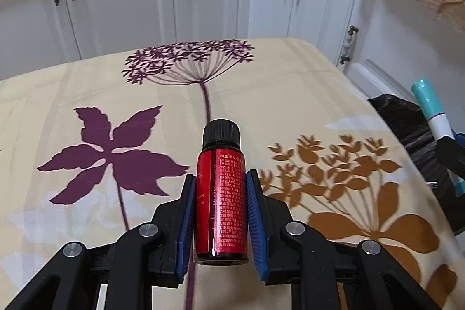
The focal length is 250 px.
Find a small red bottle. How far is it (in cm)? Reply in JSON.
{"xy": [221, 205], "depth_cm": 9.9}
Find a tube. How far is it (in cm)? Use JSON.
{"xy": [434, 114], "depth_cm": 13.0}
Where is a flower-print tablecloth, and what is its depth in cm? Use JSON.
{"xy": [52, 106], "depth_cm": 24.5}
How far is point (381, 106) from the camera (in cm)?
38.3
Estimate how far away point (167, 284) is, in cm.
6.4
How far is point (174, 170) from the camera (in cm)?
19.2
